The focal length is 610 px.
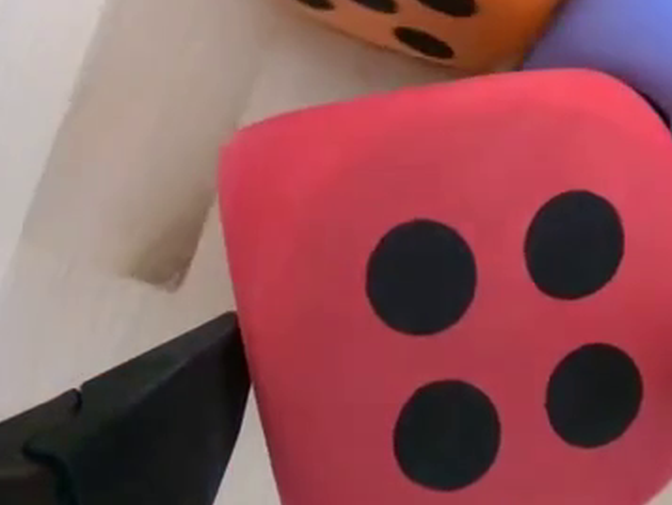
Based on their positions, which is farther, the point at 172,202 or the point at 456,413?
the point at 172,202

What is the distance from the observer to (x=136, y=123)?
138mm

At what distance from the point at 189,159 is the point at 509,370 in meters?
0.084

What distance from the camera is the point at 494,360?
93mm

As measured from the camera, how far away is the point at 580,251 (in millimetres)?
91

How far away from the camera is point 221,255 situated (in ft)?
0.468

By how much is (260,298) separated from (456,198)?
3.3 centimetres

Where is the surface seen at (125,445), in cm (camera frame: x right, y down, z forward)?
(-2.4, 2.2, 7.3)

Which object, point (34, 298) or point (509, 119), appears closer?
point (509, 119)

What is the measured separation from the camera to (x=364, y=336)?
9.3cm

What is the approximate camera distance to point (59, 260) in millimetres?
144

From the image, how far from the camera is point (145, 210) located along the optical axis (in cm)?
14.1

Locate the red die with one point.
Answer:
(471, 315)

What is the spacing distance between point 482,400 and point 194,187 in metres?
0.080

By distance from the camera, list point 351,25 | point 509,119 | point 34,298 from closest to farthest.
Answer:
point 509,119 < point 351,25 < point 34,298

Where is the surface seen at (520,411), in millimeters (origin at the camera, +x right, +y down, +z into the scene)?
(29, 25, 94)

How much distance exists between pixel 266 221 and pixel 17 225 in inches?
3.09

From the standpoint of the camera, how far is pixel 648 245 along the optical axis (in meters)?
0.091
